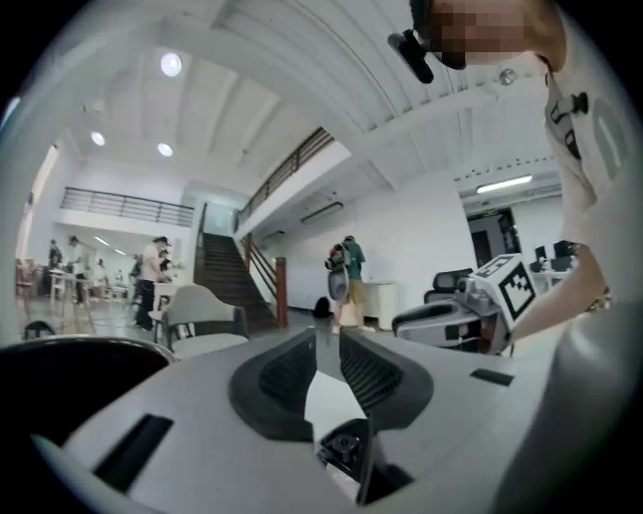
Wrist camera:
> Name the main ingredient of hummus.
Chickpeas
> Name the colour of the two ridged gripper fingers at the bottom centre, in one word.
Black
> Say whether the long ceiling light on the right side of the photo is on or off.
The long ceiling light is on.
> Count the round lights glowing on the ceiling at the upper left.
There are three round lights glowing at the upper left.
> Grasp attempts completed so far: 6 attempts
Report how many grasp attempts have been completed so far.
6 grasp attempts have been completed so far.
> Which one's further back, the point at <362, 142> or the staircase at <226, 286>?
staircase at <226, 286>
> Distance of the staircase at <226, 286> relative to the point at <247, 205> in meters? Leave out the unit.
3.27
